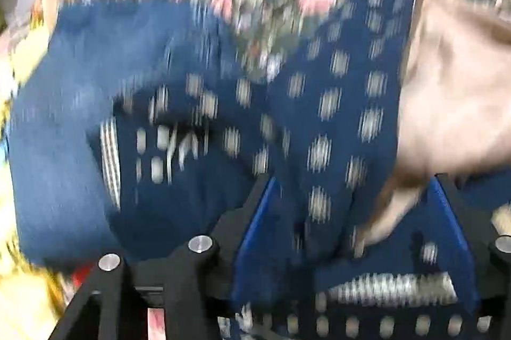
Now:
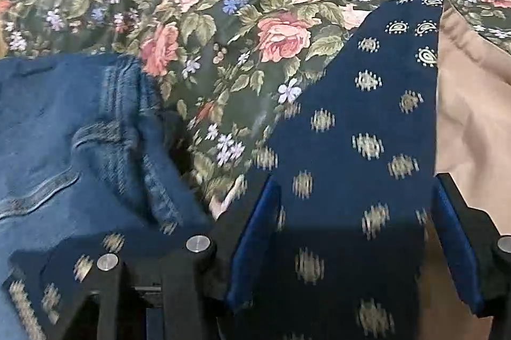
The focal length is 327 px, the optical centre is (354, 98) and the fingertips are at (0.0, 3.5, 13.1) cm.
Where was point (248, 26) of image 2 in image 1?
out of view
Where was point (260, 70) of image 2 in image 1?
[299, 23]
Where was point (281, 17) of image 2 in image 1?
out of view
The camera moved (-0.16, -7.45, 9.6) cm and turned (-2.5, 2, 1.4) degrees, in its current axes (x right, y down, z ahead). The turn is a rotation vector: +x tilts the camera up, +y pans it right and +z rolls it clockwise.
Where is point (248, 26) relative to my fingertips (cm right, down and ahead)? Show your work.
Same point in image 1: out of view, so can't triangulate
Estimated depth ≈ 26.8 cm
Right of the camera ≈ -9.2 cm
Down from the camera ≈ -6.2 cm
From the fingertips = (right, down, depth) − fingertips = (-9.2, -6.2, 26.8) − (0.0, 3.5, 13.1) = (-9.2, -9.7, 13.7) cm
Between the fingers? no
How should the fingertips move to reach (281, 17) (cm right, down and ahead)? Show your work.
Same point in image 1: out of view, so can't triangulate
Estimated depth ≈ 26.1 cm
Right of the camera ≈ -6.1 cm
Down from the camera ≈ -6.7 cm
From the fingertips = (right, down, depth) − fingertips = (-6.1, -6.7, 26.1) − (0.0, 3.5, 13.1) = (-6.1, -10.2, 13.0) cm
Between the fingers? no
